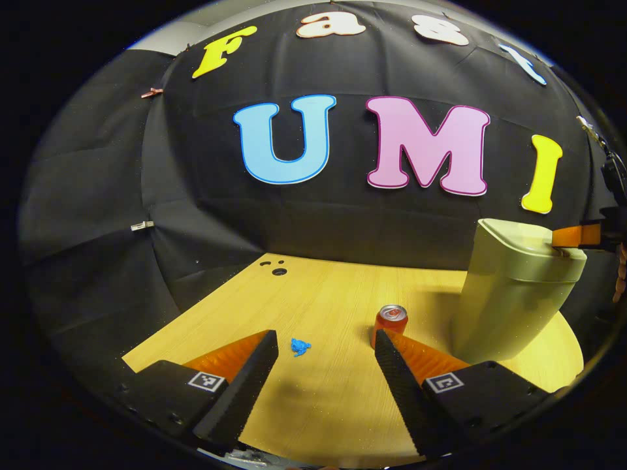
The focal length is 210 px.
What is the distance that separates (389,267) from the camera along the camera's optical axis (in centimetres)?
71.1

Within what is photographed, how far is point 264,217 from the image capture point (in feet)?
2.413

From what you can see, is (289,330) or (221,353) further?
(289,330)

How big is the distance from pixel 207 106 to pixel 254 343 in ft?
2.818

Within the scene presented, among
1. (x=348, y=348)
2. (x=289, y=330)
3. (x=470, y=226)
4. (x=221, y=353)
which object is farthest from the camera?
(x=470, y=226)

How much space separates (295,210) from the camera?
684 mm

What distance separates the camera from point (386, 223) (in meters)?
0.610

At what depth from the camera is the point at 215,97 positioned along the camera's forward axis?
54.5 centimetres

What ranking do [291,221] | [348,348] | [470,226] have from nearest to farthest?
[348,348] → [470,226] → [291,221]

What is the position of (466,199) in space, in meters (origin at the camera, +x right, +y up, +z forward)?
(0.432, 0.120, 0.471)

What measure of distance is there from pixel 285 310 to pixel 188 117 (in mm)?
895

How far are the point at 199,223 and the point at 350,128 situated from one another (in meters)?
0.700

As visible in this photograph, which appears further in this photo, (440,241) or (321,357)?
(440,241)

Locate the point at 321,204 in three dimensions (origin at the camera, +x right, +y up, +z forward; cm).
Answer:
(2.3, 10.8, 64.5)

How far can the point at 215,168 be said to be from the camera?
0.686m

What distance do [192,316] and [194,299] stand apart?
37.8 cm

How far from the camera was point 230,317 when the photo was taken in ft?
1.615

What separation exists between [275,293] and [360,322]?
0.895 feet

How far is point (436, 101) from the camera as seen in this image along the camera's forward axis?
38.3 cm

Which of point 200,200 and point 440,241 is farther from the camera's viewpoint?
point 200,200

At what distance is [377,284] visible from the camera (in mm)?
616

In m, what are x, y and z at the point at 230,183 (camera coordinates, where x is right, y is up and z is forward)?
(-0.304, 0.213, 0.700)

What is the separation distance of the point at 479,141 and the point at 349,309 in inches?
25.30
